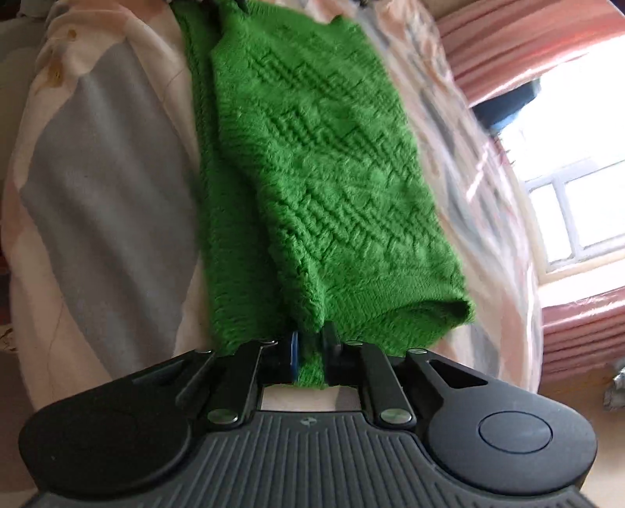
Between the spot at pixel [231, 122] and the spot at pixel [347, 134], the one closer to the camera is the spot at pixel [231, 122].
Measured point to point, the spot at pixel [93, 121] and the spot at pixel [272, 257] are 13.0 centimeters apart.
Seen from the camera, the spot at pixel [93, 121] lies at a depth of 11.1 centimeters.
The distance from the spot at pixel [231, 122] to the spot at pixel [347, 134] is 10.5 centimeters.
